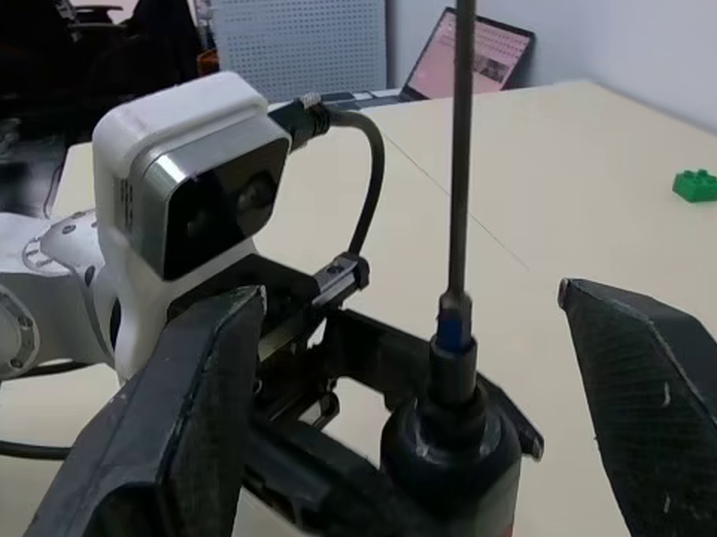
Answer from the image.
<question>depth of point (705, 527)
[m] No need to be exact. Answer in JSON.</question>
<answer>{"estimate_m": 0.06}</answer>
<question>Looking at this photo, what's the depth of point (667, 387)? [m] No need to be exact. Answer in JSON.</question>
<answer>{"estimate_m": 0.07}</answer>
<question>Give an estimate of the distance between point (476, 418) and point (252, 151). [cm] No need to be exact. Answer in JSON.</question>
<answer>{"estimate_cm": 8}</answer>
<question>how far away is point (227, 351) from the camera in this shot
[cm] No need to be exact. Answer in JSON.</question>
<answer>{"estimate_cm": 8}</answer>
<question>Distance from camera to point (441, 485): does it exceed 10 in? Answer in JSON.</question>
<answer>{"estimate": false}</answer>
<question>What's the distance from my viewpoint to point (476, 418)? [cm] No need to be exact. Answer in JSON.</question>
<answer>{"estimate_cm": 13}</answer>
